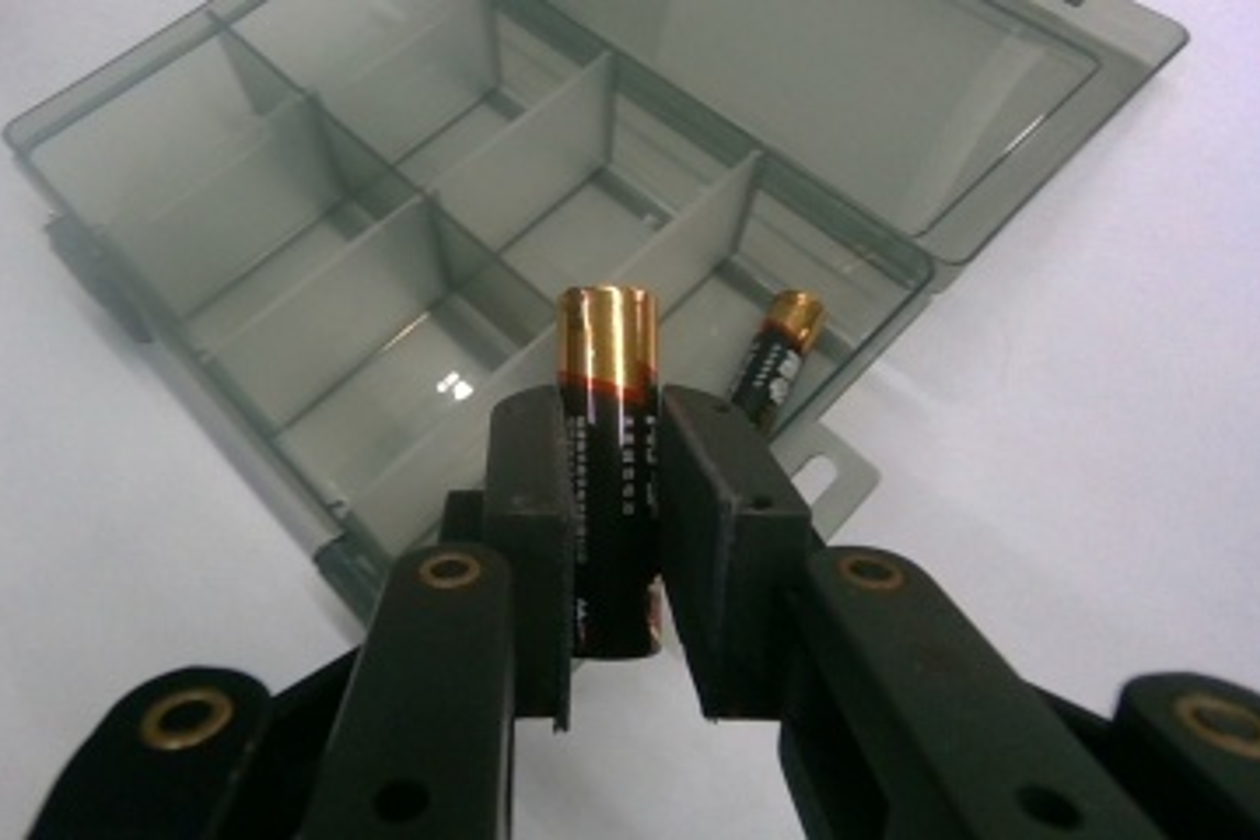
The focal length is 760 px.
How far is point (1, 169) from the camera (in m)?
0.248
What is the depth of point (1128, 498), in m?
0.182
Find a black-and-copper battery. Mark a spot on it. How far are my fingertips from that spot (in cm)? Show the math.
Where the fingertips would meet: pixel (597, 463), depth ≈ 11.2 cm
Black-and-copper battery: pixel (607, 313), depth ≈ 9.2 cm
Forward = object depth − fingertip depth = 9.2 − 11.2 = -2.0 cm
Right of the fingertips ≈ 0.0 cm
Down from the fingertips ≈ -1.9 cm
Straight-line distance = √(forward² + right² + down²) = √((-2.0)² + 0.0² + (-1.9)²) = 2.8 cm
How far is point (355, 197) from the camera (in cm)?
22.3
